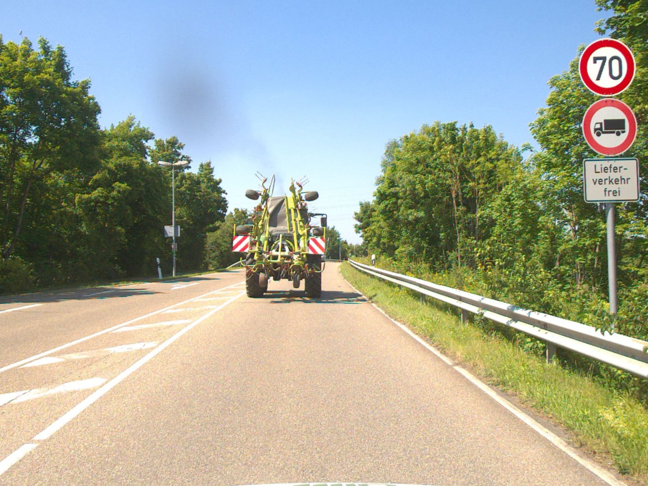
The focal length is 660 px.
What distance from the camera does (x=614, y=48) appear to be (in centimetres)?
710

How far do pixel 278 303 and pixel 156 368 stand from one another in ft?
31.1

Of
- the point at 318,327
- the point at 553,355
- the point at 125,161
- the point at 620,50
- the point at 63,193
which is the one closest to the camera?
the point at 620,50

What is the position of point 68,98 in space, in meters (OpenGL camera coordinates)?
(-11.49, 6.19, -29.28)

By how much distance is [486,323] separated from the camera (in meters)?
10.3

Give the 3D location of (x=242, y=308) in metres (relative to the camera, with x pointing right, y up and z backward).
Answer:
(-2.04, -1.56, -16.35)

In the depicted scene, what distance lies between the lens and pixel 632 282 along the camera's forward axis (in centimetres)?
2213

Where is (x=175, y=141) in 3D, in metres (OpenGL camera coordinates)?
(-13.56, 8.81, -59.73)

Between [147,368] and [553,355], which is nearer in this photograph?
[553,355]

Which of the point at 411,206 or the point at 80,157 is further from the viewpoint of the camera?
the point at 411,206

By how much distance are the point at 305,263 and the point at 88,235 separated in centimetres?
2357

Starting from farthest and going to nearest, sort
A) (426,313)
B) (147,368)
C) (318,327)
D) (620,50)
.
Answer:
(426,313) > (318,327) > (147,368) > (620,50)

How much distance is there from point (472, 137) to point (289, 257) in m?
19.9

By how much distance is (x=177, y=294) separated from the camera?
2123 centimetres

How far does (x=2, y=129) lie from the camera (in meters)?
27.5

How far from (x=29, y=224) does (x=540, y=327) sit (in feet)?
101

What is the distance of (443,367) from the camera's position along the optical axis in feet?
27.3

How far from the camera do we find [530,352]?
314 inches

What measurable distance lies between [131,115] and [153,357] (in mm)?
37567

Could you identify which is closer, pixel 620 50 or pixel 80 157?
pixel 620 50

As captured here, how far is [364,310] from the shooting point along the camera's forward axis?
15915 mm

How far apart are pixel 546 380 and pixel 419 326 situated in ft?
17.4

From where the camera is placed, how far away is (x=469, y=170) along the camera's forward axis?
35.5 metres
